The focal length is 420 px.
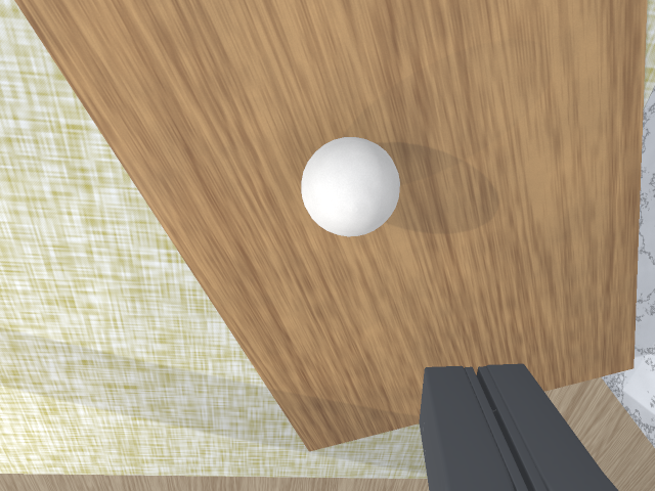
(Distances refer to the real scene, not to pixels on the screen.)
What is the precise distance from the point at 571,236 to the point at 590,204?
31mm

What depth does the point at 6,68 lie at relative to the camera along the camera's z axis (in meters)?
0.271

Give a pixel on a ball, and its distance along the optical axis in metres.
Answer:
(350,186), 0.253 metres

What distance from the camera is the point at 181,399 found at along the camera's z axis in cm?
44.0

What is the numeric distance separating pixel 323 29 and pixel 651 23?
21.2 cm

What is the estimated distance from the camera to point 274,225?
0.337m

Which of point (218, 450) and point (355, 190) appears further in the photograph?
point (218, 450)

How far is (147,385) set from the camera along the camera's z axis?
0.427 metres

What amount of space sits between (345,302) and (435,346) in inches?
4.21

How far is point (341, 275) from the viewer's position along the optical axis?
1.196 ft

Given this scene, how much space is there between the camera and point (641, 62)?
0.930 feet

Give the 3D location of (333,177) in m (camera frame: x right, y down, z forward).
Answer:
(0.003, -0.041, 0.255)

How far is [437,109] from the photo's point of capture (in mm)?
294

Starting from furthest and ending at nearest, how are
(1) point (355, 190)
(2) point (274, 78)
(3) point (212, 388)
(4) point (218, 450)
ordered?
(4) point (218, 450) → (3) point (212, 388) → (2) point (274, 78) → (1) point (355, 190)

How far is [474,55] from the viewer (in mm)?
277

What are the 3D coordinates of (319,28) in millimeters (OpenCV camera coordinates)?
(-5, -137, 265)

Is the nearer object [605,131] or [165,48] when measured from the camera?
[165,48]

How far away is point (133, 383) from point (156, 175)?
0.762 ft
